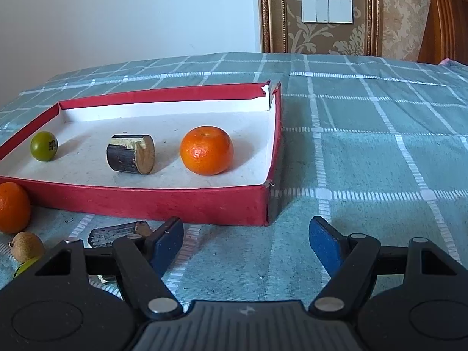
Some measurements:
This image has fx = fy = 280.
From the viewpoint of the camera, is the orange near [206, 148] to the right or left of the green tomato near [44, 145]? Format: JSON
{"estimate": "right"}
Check this for me: is the orange near [206, 148] wider than 10 cm? Format: JSON
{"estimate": false}
